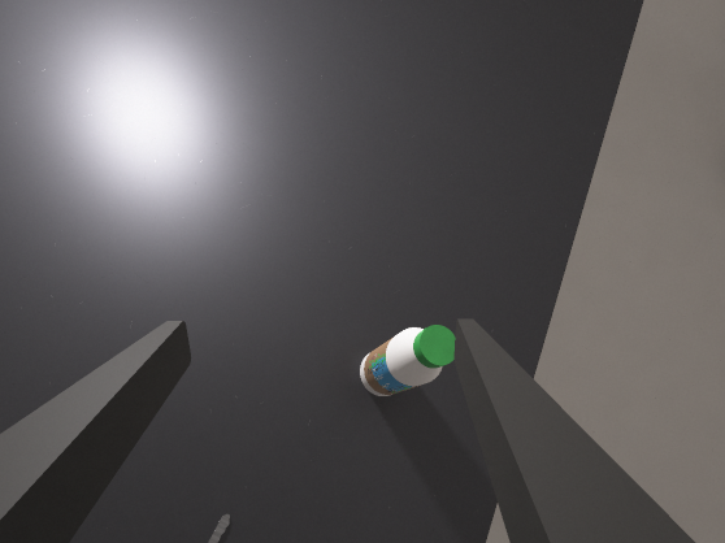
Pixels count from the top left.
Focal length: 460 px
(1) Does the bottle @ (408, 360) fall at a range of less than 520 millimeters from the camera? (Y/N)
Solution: Y
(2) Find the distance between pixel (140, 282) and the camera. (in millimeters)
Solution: Looks like 421 millimeters.
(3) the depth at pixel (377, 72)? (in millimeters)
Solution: Its depth is about 593 millimeters.
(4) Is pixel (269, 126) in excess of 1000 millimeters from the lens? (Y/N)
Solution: N
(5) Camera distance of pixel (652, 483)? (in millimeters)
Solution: Pixel (652, 483) sits about 1373 millimeters away.
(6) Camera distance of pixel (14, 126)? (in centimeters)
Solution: About 44.0 centimeters.
